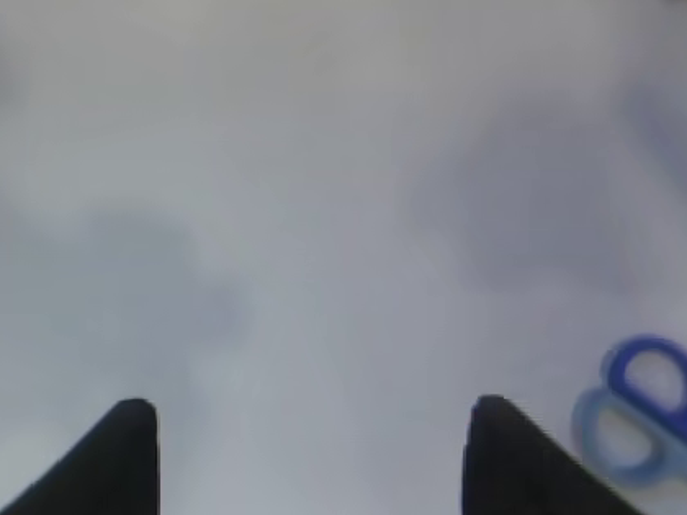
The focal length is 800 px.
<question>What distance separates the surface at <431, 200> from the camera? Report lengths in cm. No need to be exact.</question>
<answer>30 centimetres</answer>
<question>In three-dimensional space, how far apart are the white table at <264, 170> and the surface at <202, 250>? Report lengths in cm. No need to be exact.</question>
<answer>4 centimetres</answer>
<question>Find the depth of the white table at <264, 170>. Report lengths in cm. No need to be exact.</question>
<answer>29 centimetres</answer>
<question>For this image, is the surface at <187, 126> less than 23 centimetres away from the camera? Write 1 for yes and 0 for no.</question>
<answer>0</answer>
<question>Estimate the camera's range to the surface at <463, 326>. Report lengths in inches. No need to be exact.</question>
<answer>12 inches</answer>
